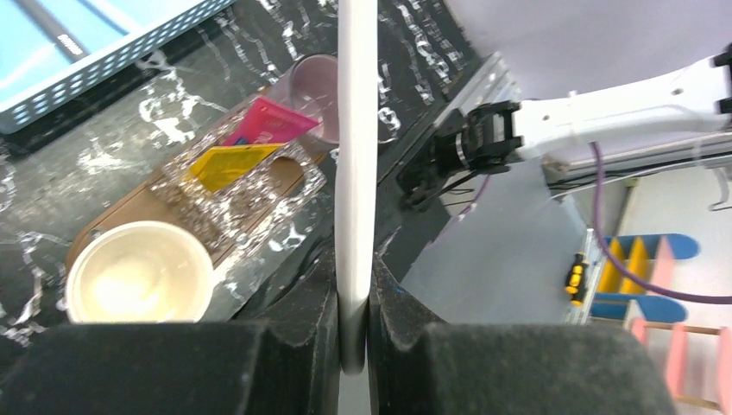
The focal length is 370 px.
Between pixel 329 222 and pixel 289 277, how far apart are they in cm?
8.4

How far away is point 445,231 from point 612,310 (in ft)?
7.156

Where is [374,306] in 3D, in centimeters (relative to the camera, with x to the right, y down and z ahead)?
(0.4, 2.2, 8.8)

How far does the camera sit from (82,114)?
12.90 inches

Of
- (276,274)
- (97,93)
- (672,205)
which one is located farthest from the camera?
(672,205)

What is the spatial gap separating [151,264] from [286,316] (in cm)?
21.6

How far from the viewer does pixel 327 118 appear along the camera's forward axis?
0.390 metres

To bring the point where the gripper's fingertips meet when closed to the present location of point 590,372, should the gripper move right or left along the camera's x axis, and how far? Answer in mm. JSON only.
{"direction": "right", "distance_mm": 22}

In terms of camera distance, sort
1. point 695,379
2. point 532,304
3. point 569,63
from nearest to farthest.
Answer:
point 569,63, point 532,304, point 695,379

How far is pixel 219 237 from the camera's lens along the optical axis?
0.311m

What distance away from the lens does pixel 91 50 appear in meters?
0.332

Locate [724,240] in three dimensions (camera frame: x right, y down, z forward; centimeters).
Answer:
(221.6, 18.0, 223.6)

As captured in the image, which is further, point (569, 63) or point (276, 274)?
point (569, 63)

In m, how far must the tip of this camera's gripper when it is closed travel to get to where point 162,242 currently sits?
0.160

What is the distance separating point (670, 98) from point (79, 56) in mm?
560

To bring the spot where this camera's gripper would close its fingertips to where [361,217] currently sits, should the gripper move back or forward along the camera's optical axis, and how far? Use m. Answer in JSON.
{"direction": "back", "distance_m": 0.056}

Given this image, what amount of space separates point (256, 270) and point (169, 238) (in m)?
0.168

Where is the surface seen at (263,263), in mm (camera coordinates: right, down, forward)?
(-105, 58, 412)

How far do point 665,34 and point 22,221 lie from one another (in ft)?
2.723

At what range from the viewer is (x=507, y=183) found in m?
0.709

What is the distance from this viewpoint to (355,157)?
0.090 m

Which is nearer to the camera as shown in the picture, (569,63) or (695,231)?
(569,63)

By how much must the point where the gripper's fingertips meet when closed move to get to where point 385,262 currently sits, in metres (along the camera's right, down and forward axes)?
(0.038, 0.052, 0.362)

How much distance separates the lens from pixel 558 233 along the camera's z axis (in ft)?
2.646

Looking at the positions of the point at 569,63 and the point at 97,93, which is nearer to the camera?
the point at 97,93

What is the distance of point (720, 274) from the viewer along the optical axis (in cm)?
208.4

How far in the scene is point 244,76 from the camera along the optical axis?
0.422 m
